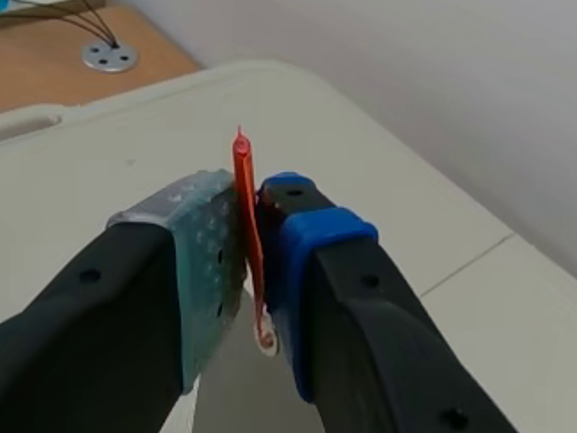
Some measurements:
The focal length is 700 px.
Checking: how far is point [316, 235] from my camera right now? 10 centimeters
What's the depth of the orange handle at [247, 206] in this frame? 13 centimeters
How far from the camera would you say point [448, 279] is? 47 centimeters
